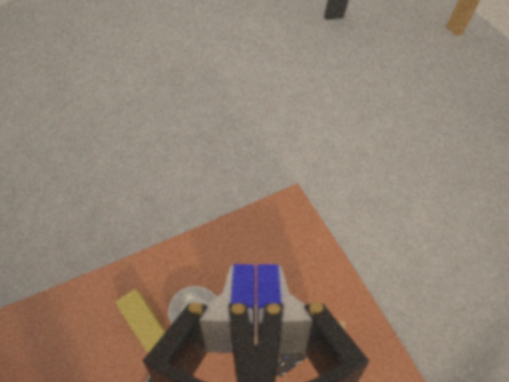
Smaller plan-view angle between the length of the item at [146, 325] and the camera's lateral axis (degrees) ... 51 degrees
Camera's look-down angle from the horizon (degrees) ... 60 degrees
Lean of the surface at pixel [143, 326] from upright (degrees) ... 90 degrees
